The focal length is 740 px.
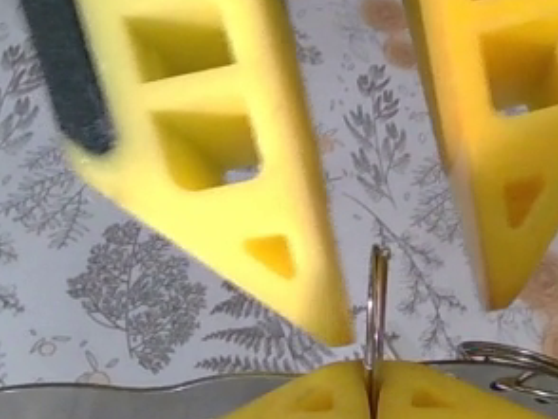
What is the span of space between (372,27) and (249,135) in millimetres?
419

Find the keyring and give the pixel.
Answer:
[372,300]

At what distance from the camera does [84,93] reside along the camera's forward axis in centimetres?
8.5

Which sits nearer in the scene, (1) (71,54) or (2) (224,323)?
(1) (71,54)

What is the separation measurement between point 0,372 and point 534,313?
0.804 feet

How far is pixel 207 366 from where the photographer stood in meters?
0.330

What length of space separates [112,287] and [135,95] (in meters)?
0.272

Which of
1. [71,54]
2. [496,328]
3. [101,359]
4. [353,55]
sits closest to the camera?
[71,54]

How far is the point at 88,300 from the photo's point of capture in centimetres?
34.0

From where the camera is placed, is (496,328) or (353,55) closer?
(496,328)

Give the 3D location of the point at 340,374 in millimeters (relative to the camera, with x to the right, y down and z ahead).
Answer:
(7, 19, 88)

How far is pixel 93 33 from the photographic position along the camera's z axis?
0.084m

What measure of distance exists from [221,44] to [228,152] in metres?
0.015

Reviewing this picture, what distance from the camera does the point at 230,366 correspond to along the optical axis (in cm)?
33.2

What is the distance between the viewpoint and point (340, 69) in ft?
1.505

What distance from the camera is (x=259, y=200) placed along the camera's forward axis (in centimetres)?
8.5

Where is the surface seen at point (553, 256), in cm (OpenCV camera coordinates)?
(14.9, 2.6, 39.6)

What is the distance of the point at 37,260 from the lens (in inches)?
13.71
